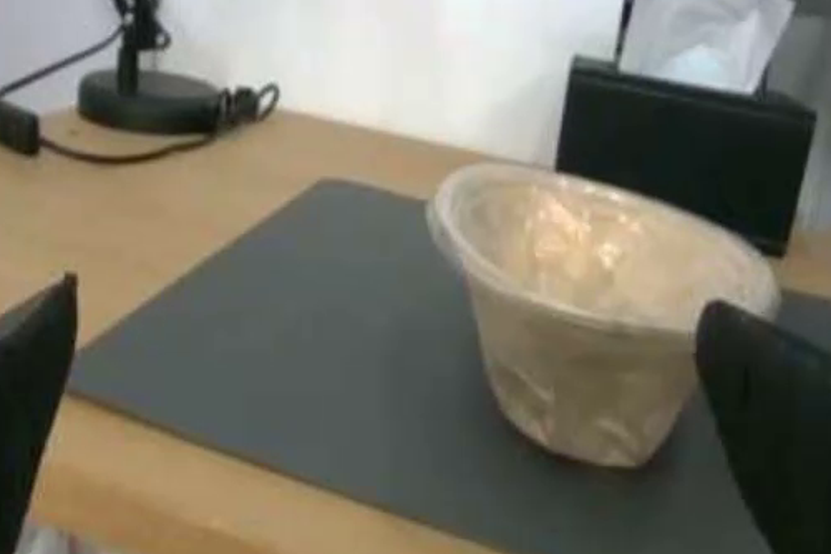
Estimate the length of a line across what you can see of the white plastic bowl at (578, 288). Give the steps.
True span: about 13.7 cm
Endpoints: (449, 176), (693, 389)
Apparent span = sqrt((693 - 449)^2 + (389 - 176)^2) = 324 px
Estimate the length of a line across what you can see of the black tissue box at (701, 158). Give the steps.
True span: about 19.6 cm
Endpoints: (560, 127), (802, 181)
Apparent span = sqrt((802 - 560)^2 + (181 - 127)^2) = 248 px
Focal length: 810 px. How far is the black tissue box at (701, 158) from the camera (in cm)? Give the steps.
Distance from the camera = focal length * true span / apparent span = 810 * 19.6 / 248 = 64.0 cm
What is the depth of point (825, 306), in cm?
57.4
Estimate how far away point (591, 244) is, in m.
0.441
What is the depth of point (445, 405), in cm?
38.3
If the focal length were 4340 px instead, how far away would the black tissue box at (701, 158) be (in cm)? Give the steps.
Distance from the camera = focal length * true span / apparent span = 4340 * 19.6 / 248 = 343.0 cm
